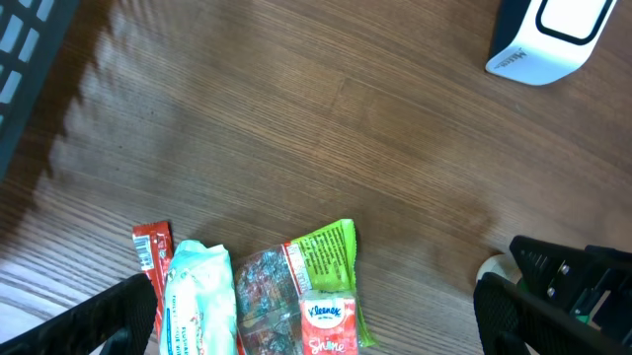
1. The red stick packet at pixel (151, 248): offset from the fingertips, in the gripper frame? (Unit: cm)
Go 16.0 centimeters to the left, 12.5 centimeters down and 17.6 centimeters forward.
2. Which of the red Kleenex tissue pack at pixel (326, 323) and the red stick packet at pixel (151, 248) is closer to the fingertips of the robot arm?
Pretty sure it's the red Kleenex tissue pack.
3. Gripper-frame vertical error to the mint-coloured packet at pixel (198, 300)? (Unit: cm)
That's 14.2 centimeters down, gripper frame.
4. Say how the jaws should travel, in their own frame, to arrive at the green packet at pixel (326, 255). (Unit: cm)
The fingertips will meet the green packet at pixel (326, 255) after a gripper-frame move of 1.0 centimeters to the right, 13.5 centimeters down and 17.9 centimeters forward.
